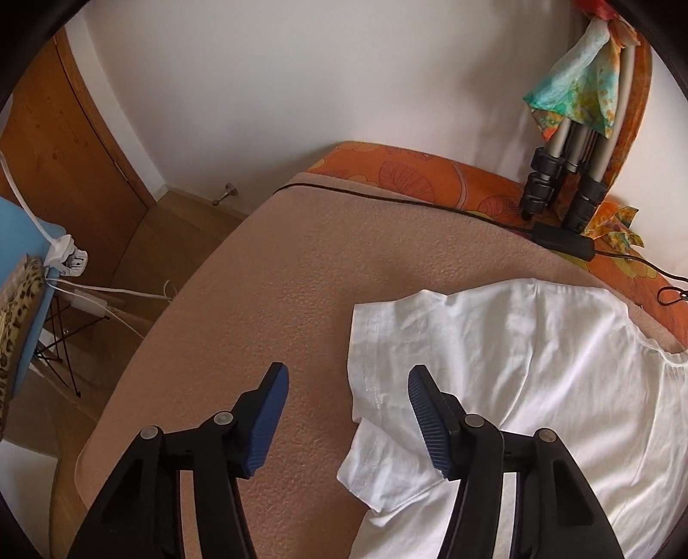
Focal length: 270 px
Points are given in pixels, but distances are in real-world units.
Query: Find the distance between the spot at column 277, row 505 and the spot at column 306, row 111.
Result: 45.4 centimeters
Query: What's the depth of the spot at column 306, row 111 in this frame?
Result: 32.1 centimeters
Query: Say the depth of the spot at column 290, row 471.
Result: 13.7 centimeters
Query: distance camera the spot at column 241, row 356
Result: 18.3 centimeters
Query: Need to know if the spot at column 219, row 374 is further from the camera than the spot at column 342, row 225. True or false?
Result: False
